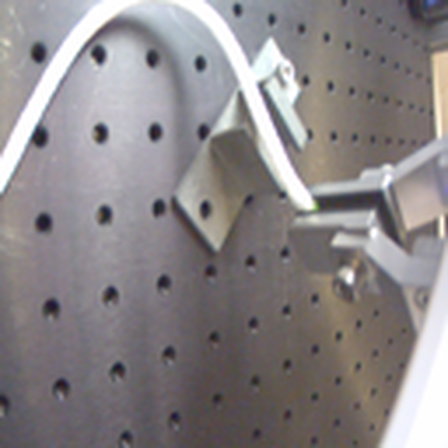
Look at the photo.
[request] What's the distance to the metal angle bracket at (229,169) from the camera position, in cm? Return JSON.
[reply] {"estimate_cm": 17.3}
